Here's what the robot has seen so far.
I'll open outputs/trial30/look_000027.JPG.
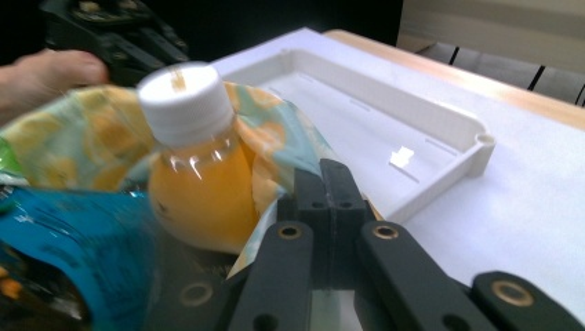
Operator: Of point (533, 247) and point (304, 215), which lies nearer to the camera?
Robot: point (304, 215)
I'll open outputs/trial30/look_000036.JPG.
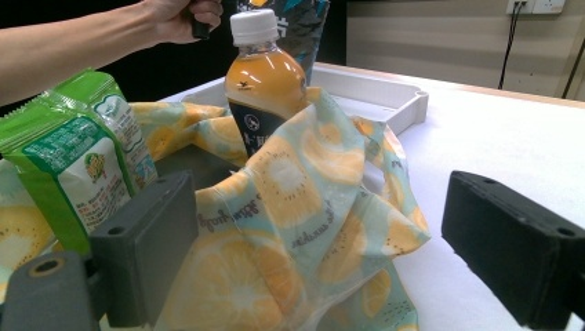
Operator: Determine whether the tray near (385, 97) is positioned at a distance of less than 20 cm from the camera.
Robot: nope
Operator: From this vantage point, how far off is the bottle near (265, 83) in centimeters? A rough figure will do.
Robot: 20 cm
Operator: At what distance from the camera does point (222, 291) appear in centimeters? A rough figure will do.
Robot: 12 cm
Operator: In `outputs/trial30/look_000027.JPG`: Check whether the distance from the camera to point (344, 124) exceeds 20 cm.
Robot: yep
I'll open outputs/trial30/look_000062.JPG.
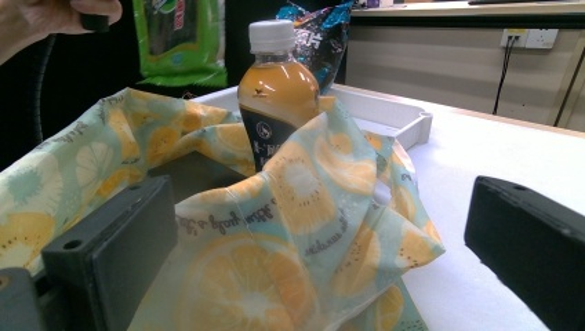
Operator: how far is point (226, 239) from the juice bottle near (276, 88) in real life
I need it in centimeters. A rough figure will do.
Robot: 12 cm
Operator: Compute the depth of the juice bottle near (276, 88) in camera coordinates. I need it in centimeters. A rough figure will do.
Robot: 20 cm
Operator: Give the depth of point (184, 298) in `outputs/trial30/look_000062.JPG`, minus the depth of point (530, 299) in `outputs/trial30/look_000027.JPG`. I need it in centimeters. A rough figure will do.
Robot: 6 cm
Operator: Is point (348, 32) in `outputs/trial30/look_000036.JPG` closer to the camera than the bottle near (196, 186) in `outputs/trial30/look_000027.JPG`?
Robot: nope
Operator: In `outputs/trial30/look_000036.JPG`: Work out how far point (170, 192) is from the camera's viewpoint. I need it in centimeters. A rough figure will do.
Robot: 8 cm
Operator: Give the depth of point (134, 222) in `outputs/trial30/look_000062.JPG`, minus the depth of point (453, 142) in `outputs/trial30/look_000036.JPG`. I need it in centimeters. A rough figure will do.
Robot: -27 cm
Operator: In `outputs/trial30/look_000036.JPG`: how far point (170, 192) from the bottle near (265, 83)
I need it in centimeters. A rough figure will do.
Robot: 14 cm
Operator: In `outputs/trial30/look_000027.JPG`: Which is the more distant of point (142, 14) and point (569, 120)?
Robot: point (569, 120)
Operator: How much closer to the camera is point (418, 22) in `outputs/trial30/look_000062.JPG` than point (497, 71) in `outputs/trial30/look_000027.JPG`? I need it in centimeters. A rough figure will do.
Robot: 40 cm
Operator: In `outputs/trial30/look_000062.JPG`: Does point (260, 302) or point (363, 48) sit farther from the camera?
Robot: point (363, 48)
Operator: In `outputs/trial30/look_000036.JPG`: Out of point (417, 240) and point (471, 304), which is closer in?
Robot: point (417, 240)
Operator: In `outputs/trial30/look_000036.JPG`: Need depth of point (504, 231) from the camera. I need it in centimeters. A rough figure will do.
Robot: 7 cm
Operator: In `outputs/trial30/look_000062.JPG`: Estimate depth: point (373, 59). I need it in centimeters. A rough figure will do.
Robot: 171 cm
